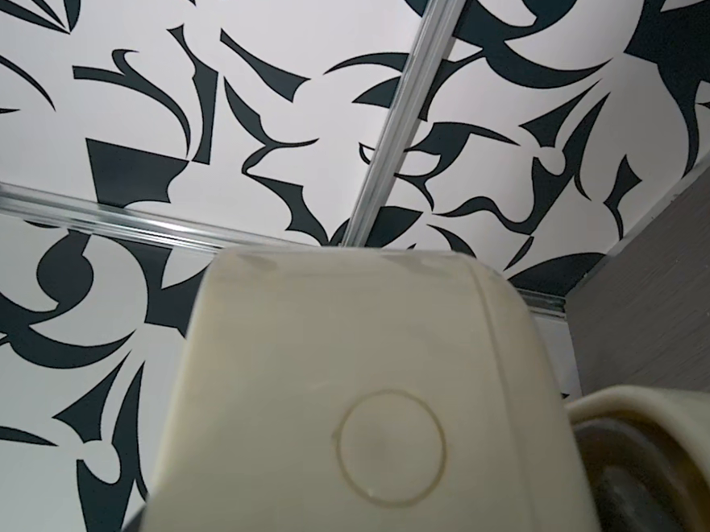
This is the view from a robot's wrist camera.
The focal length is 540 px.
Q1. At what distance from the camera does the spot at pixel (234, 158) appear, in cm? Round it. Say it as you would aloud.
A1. Seventy-five centimetres

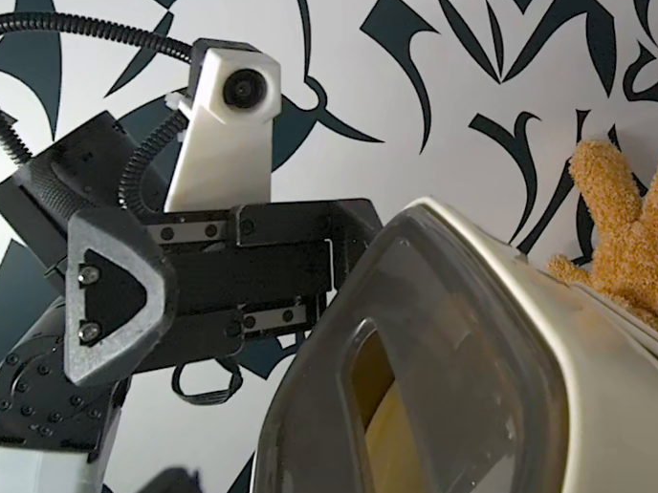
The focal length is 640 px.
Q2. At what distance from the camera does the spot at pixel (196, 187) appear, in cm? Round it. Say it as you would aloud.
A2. Thirty-five centimetres

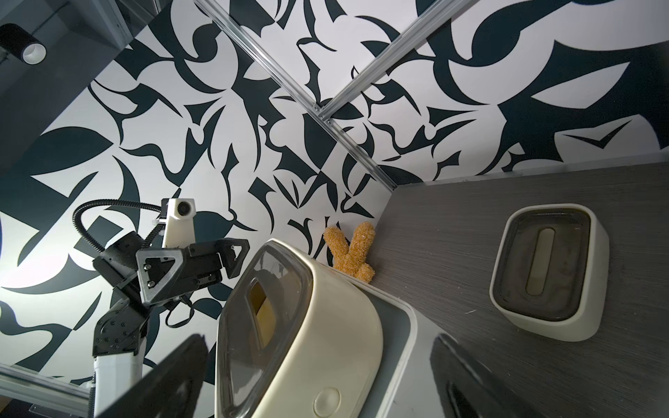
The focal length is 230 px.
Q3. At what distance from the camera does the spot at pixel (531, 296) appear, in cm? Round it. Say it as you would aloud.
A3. Thirty-seven centimetres

